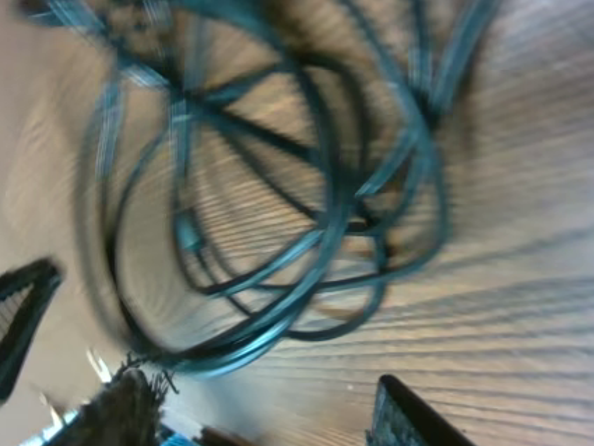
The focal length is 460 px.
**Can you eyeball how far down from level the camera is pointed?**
36 degrees

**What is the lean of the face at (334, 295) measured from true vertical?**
90 degrees

